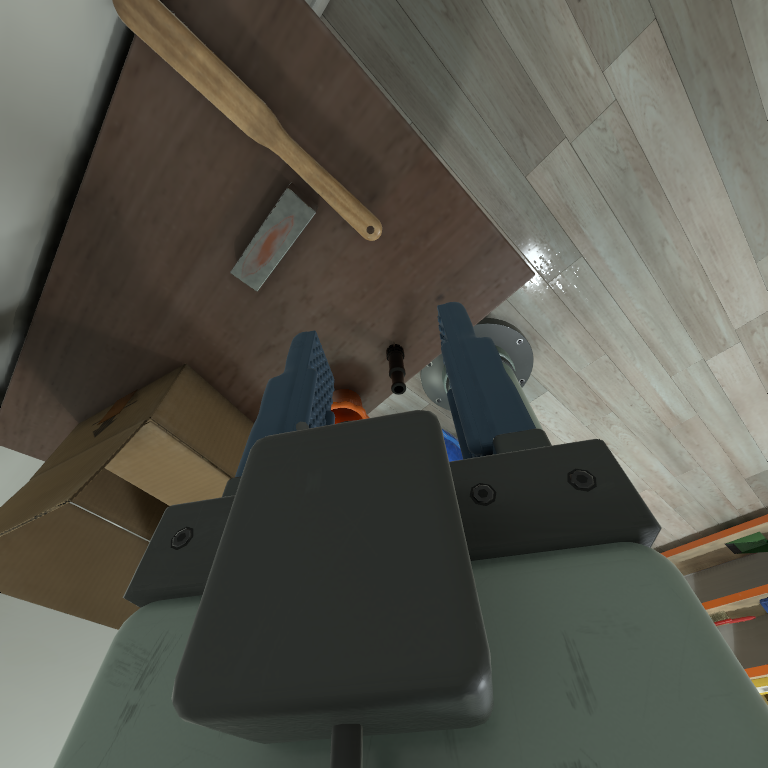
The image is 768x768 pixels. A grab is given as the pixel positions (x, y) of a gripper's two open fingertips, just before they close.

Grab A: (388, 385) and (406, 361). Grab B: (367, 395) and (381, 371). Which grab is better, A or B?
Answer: A

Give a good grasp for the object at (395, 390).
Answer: [[382, 374], [412, 371]]

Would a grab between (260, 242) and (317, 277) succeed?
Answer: No

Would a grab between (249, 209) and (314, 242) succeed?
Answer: Yes

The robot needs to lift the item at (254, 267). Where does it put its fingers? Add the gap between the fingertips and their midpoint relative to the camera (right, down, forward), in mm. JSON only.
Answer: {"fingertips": [[252, 220], [296, 254]], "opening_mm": 58, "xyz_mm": [-125, -167, 411]}

